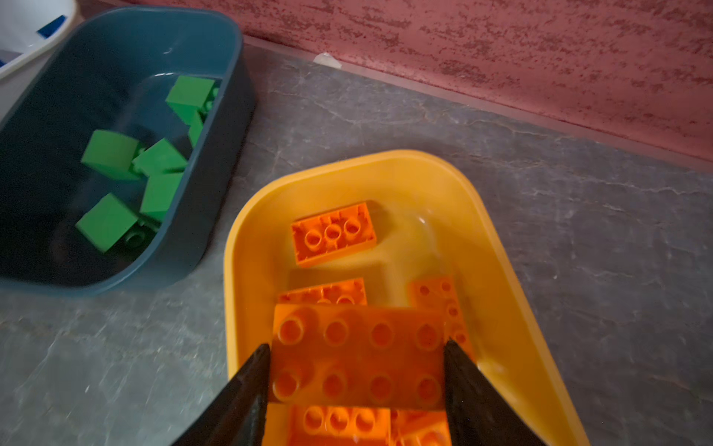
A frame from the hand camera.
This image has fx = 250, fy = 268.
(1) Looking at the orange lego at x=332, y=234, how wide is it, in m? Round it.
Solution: 0.04 metres
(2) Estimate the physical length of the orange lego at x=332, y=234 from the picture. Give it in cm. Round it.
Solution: 6 centimetres
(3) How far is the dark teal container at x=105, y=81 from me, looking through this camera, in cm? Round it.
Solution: 25 centimetres
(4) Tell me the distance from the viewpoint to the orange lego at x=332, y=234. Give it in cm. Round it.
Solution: 20 centimetres
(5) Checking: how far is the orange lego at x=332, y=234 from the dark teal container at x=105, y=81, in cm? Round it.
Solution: 28 centimetres
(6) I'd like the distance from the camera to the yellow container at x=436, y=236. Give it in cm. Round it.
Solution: 21 centimetres
